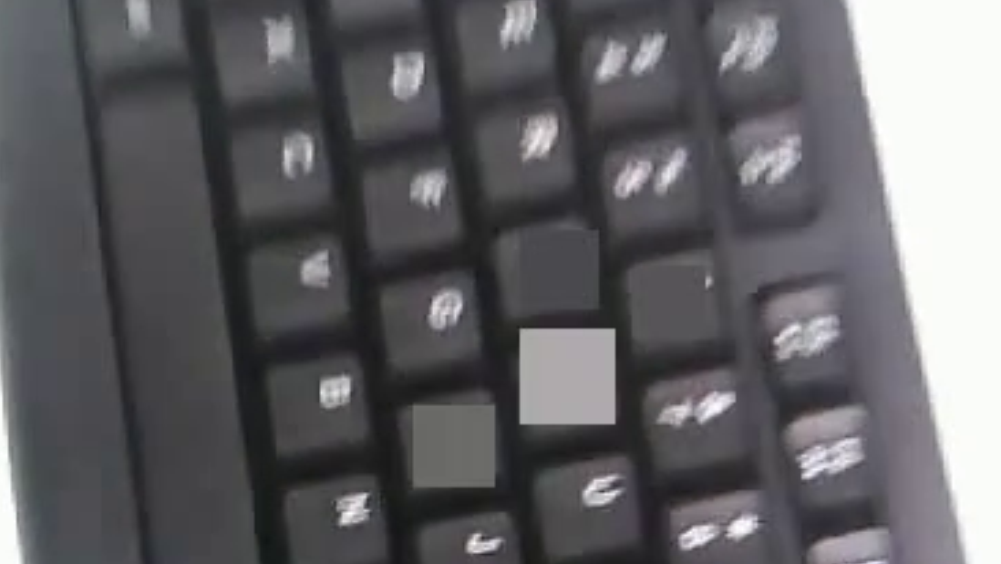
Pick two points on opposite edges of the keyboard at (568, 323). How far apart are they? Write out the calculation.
Physical span ≈ 14.2 cm
Endpoints: (10, 415), (898, 270)
Apparent span = sqrt((898 - 10)^2 + (415 - 270)^2) = 900 px
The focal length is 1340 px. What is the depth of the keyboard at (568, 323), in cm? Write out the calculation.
Depth = focal length * physical span / apparent span = 1340 * 14.2 / 900 = 21.1 cm
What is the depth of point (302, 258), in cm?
21.2
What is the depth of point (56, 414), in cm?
21.2
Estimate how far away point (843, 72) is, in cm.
21.9
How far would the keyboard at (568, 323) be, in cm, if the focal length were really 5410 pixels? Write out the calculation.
Depth = focal length * physical span / apparent span = 5410 * 14.2 / 900 = 85.4 cm
